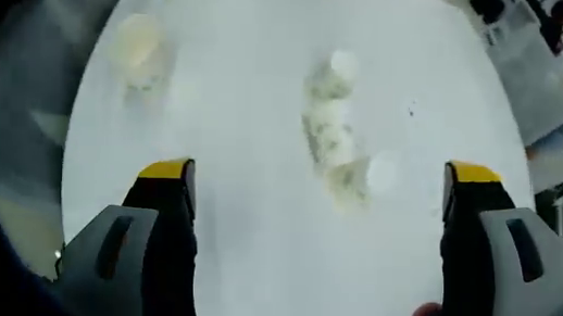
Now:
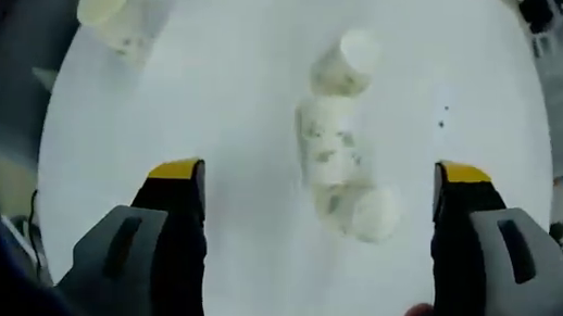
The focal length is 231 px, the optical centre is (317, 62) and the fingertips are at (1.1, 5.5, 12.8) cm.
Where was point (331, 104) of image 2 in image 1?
[328, 106]
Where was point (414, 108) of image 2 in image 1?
[388, 103]
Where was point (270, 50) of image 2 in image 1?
[270, 73]
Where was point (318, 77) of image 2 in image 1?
[314, 90]
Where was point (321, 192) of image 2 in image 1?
[335, 173]
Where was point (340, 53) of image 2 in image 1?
[333, 70]
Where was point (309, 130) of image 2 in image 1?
[317, 128]
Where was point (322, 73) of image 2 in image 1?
[317, 87]
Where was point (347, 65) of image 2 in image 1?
[339, 78]
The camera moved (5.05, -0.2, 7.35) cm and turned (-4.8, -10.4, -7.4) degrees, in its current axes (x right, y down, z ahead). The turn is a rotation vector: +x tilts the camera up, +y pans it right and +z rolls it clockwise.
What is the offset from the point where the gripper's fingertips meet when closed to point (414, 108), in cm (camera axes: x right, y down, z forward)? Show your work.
Same point in image 1: (388, 103)
Lens distortion: too large to triangulate
Depth ≈ 30.6 cm
Right of the camera ≈ 13.9 cm
Down from the camera ≈ 6.5 cm
From the fingertips = (right, down, depth) − fingertips = (13.9, 6.5, 30.6) − (1.1, 5.5, 12.8) = (12.8, 1.0, 17.8) cm
Between the fingers? no
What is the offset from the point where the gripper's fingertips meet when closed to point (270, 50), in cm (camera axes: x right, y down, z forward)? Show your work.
Same point in image 1: (270, 73)
Lens distortion: small
With the camera's turn undone = (270, 73) rotated by (4.8, 10.4, 7.4) degrees = (313, 50)
Shift in x = 313 − 270 = 43 px
Pixels from centre = 313 − 317 = -4 px
Depth = (focal length × move right − pixels from centre × move ahead) ÷ shift = (231 × 5.05 − (-4) × 7.35) ÷ 43 = (1166.55 − (-29.4)) ÷ 43 = 1195.95 ÷ 43 = 27.8 cm
Right of the camera = (x − centre x) × depth ÷ focal length = (270 − 317) × 27.8 ÷ 231 = -5.7 cm
Down from the camera = (y − centre y) × depth ÷ focal length = (50 − 62) × 27.8 ÷ 231 = -1.4 cm
From the fingertips = (right, down, depth) − fingertips = (-5.7, -1.4, 27.8) − (1.1, 5.5, 12.8) = (-6.8, -6.9, 15.0) cm
Between the fingers? no
